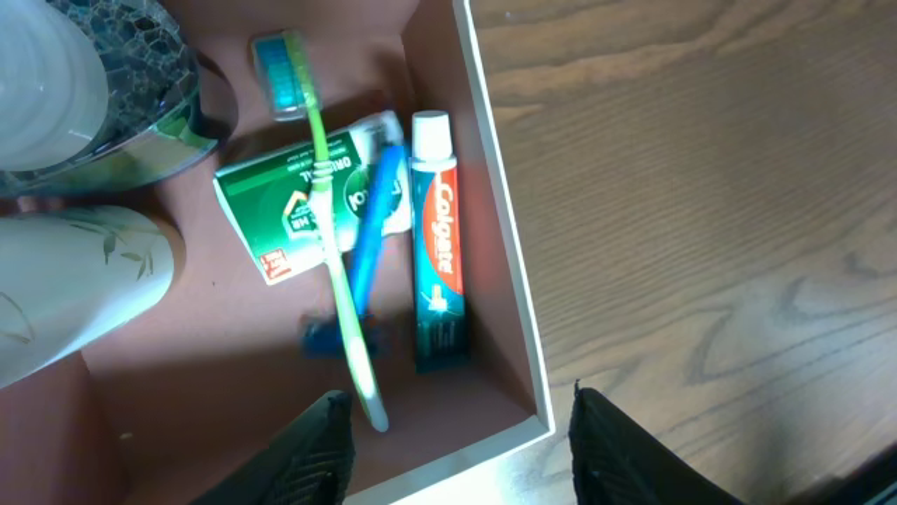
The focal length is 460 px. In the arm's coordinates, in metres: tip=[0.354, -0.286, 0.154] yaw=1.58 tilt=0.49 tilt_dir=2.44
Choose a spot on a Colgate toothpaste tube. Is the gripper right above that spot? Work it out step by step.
Colgate toothpaste tube: pixel (436, 240)
Going straight down, the gripper lands at: (360, 296)
Offset right in the picture ≈ 0.035 m
Offset up in the picture ≈ 0.028 m
Picture right, in the arm's axes = (cos(yaw), sin(yaw)) = (cos(1.58), sin(1.58)) = (-0.009, 1.000)
Picture up, in the arm's axes = (-sin(yaw), cos(yaw)) = (-1.000, -0.009)
Move = offset right × picture right + offset up × picture up = 0.035 × (-0.009, 1.000) + 0.028 × (-1.000, -0.009) = (-0.028, 0.035) m
Target = tip + move = (0.354, -0.286) + (-0.028, 0.035) = (0.326, -0.251) m
Length of the move = √((-0.028)² + 0.035²) = 0.045 m
Lined up (within 0.02 m)? 0.045 ≥ 0.02, so no
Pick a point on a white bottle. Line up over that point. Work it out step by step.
White bottle: pixel (70, 281)
Going straight down, the gripper lands at: (360, 296)
Offset right in the picture ≈ -0.091 m
Offset up in the picture ≈ 0.022 m
Picture right, in the arm's axes = (cos(yaw), sin(yaw)) = (cos(1.58), sin(1.58)) = (-0.009, 1.000)
Picture up, in the arm's axes = (-sin(yaw), cos(yaw)) = (-1.000, -0.009)
Move = offset right × picture right + offset up × picture up = -0.091 × (-0.009, 1.000) + 0.022 × (-1.000, -0.009) = (-0.021, -0.091) m
Target = tip + move = (0.354, -0.286) + (-0.021, -0.091) = (0.333, -0.377) m
Length of the move = √((-0.021)² + (-0.091)²) = 0.093 m
Lined up before the move (within 0.02 m)? 0.093 ≥ 0.02, so no
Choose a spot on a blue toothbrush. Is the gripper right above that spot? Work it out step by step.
Blue toothbrush: pixel (367, 240)
Going straight down, the gripper lands at: (360, 296)
Offset right in the picture ≈ 0.003 m
Offset up in the picture ≈ 0.028 m
Picture right, in the arm's axes = (cos(yaw), sin(yaw)) = (cos(1.58), sin(1.58)) = (-0.009, 1.000)
Picture up, in the arm's axes = (-sin(yaw), cos(yaw)) = (-1.000, -0.009)
Move = offset right × picture right + offset up × picture up = 0.003 × (-0.009, 1.000) + 0.028 × (-1.000, -0.009) = (-0.028, 0.003) m
Target = tip + move = (0.354, -0.286) + (-0.028, 0.003) = (0.326, -0.283) m
Length of the move = √((-0.028)² + 0.003²) = 0.028 m
Lined up (within 0.02 m)? 0.028 ≥ 0.02, so no
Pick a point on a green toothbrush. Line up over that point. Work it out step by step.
Green toothbrush: pixel (337, 267)
Going straight down, the gripper lands at: (360, 296)
Offset right in the picture ≈ -0.011 m
Offset up in the picture ≈ 0.016 m
Picture right, in the arm's axes = (cos(yaw), sin(yaw)) = (cos(1.58), sin(1.58)) = (-0.009, 1.000)
Picture up, in the arm's axes = (-sin(yaw), cos(yaw)) = (-1.000, -0.009)
Move = offset right × picture right + offset up × picture up = -0.011 × (-0.009, 1.000) + 0.016 × (-1.000, -0.009) = (-0.016, -0.011) m
Target = tip + move = (0.354, -0.286) + (-0.016, -0.011) = (0.338, -0.297) m
Length of the move = √((-0.016)² + (-0.011)²) = 0.019 m
Lined up before the move (within 0.02 m)? 0.019 < 0.02, so yes
